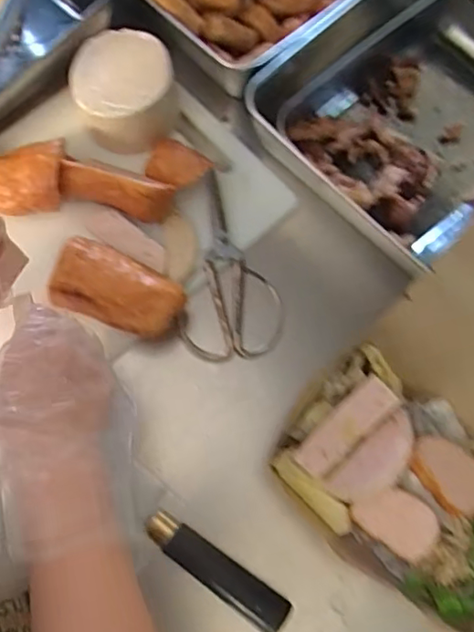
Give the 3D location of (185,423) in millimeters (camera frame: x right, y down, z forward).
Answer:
(-44, 93, 482)

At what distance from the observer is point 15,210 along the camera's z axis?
0.509 meters

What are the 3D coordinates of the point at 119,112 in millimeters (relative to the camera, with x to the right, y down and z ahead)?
(-105, -180, 508)

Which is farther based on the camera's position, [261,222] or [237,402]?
[261,222]

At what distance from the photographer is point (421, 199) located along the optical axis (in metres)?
0.549

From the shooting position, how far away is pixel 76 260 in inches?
18.27

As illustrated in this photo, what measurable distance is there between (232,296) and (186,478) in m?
0.165

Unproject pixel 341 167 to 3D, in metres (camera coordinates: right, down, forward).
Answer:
(0.098, -0.140, 0.556)

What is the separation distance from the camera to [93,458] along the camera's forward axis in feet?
1.132

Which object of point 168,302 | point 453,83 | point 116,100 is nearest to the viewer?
point 168,302

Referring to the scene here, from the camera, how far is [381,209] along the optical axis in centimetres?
54.9

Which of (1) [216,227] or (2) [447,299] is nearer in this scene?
(2) [447,299]

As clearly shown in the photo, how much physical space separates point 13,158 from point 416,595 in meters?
0.490

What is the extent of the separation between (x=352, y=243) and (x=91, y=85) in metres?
0.274

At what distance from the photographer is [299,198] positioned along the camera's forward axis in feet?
1.817

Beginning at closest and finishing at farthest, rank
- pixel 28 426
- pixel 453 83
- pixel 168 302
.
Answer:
pixel 28 426 → pixel 168 302 → pixel 453 83

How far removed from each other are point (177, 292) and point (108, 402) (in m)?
0.124

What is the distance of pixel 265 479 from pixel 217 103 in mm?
380

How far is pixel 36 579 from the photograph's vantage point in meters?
0.288

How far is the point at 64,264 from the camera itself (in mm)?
465

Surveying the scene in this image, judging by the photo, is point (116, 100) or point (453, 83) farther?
point (453, 83)

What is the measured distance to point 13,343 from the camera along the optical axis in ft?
1.220

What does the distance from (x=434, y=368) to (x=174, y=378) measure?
0.225 m
